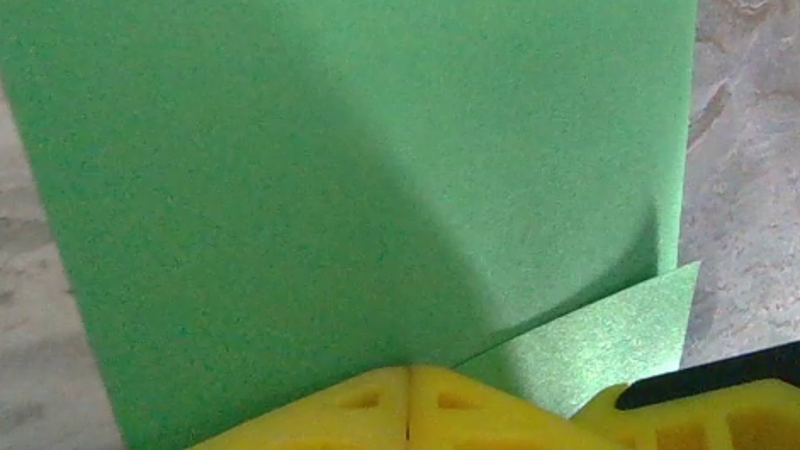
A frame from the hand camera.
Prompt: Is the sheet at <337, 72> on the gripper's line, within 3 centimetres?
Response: no

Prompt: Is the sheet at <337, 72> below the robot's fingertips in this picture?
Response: no

